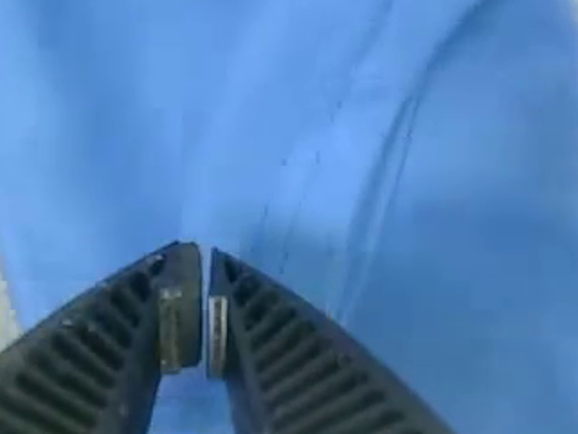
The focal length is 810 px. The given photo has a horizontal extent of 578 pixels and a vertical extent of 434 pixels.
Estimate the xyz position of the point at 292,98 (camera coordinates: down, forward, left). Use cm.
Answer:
(-2.1, 14.4, -0.1)

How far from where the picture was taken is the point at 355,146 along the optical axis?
0.147 meters

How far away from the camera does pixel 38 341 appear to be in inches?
4.14

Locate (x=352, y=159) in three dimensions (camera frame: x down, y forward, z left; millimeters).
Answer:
(-10, 147, -11)

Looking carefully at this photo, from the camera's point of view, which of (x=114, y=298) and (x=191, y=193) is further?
(x=191, y=193)

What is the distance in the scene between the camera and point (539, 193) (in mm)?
156

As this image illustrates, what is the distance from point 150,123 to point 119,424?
0.061 metres

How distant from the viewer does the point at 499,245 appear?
158 mm

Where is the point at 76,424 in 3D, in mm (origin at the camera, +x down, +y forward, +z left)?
(23, 94, 24)

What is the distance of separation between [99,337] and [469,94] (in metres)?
0.080

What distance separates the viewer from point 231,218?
5.76 inches

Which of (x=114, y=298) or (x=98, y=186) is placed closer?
(x=114, y=298)

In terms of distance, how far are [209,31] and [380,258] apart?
0.053 m

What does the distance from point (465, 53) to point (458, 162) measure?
0.020m

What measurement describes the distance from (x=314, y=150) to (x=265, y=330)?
42 mm

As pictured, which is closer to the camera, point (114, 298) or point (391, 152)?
point (114, 298)

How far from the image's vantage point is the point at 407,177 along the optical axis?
0.151 metres

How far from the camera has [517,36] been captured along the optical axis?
147 mm

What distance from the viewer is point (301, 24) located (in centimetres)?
14.1

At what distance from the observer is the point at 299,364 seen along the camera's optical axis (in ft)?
0.356
